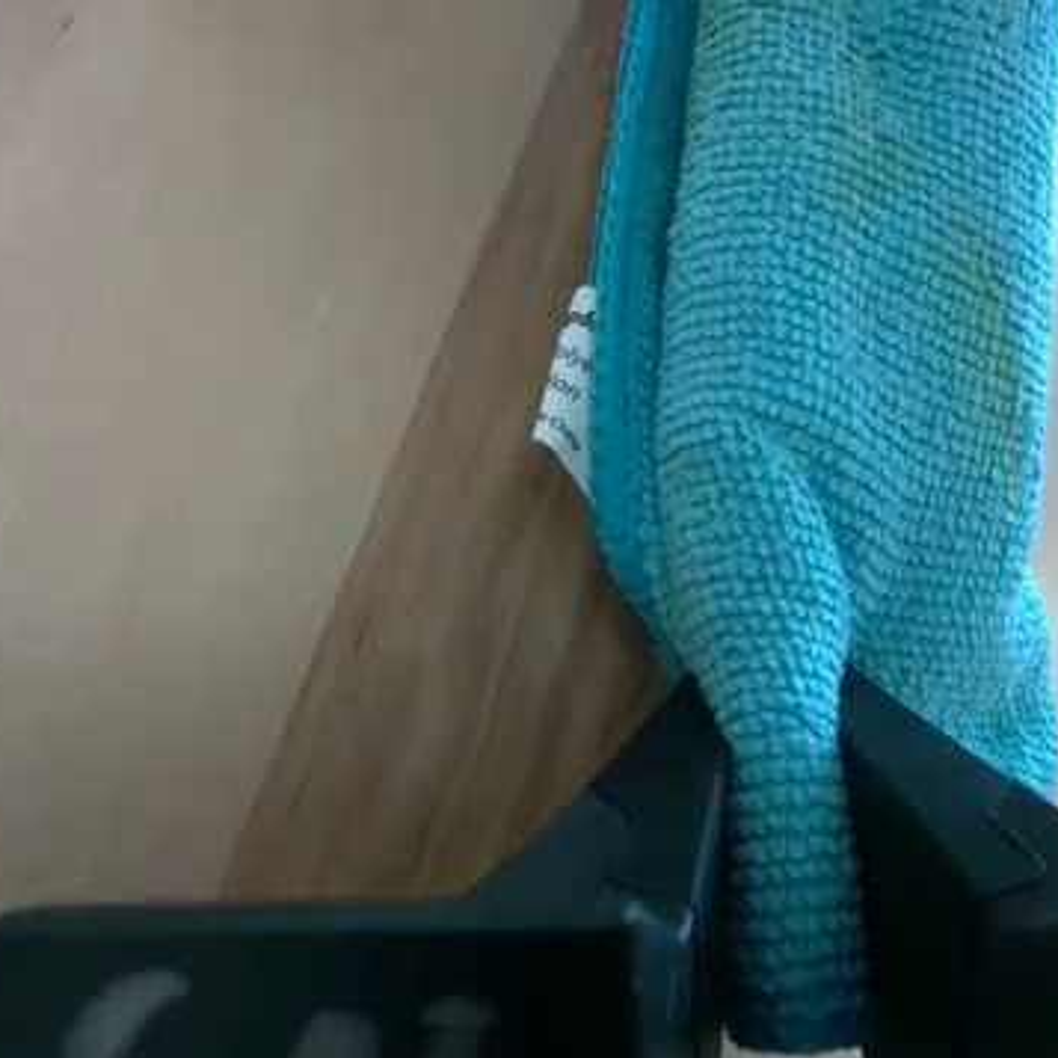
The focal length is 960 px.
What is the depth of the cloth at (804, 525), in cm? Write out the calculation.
Real size ≈ 5.4 cm
Edges: (592, 523), (1034, 528)
Apparent size = √((1034 − 592)² + (528 − 523)²) = 442 px
Depth = focal length × real size / apparent size = 960 × 5.4 / 442 = 11.7 cm
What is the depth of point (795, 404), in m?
0.11
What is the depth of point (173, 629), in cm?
8.4
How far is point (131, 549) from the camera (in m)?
0.08
